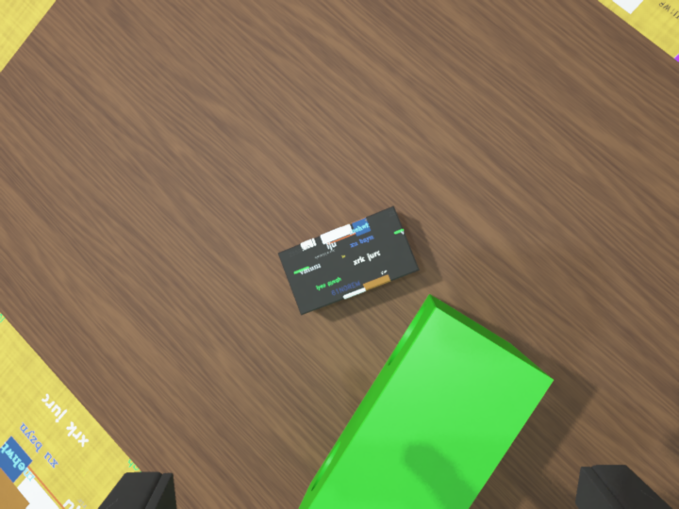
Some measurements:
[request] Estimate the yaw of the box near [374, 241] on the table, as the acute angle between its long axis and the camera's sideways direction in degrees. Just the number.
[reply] 21
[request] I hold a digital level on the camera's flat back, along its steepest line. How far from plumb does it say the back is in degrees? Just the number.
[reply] 80
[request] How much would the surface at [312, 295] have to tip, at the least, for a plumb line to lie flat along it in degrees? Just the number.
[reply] 90
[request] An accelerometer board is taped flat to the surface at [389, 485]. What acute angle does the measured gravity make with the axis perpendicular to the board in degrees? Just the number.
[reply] 0
